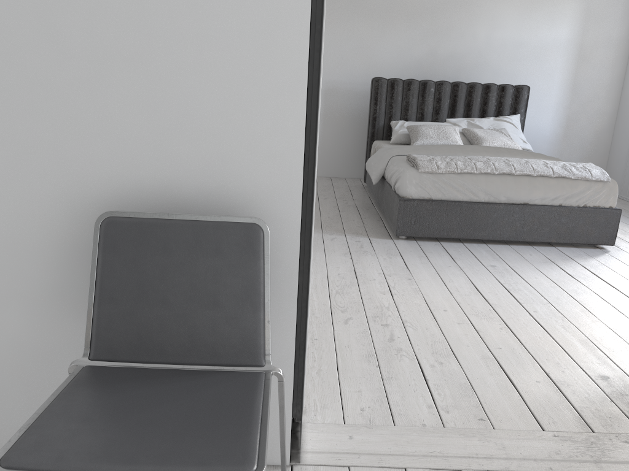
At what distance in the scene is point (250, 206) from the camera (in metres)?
1.42

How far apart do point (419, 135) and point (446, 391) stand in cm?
347

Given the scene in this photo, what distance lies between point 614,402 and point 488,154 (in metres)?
2.89

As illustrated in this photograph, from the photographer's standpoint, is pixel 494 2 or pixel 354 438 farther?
pixel 494 2

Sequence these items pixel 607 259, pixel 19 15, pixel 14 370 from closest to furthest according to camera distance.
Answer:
pixel 19 15 → pixel 14 370 → pixel 607 259

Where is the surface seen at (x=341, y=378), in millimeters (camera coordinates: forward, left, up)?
(2136, -105, -570)

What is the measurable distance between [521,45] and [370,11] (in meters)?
1.74

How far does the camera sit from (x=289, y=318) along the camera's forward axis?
151 centimetres

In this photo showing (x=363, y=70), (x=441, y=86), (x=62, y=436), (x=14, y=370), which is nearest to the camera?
(x=62, y=436)

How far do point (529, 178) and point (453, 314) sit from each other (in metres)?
1.63

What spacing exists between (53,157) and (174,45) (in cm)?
42

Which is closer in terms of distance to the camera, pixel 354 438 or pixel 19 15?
pixel 19 15

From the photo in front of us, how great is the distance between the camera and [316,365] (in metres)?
2.22

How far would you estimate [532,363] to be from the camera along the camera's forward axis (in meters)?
2.33

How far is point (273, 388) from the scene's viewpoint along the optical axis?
1.57 meters

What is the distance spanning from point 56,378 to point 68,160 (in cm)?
63

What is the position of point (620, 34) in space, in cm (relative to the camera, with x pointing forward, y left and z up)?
(606, -340, 222)

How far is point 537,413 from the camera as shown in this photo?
1.98 m

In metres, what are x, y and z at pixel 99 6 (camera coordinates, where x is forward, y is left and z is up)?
(1.28, 0.51, 0.54)

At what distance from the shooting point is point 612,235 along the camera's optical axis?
4041mm

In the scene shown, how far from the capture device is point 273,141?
54.2 inches

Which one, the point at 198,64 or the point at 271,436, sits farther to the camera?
the point at 271,436

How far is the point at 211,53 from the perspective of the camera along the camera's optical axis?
4.31 ft
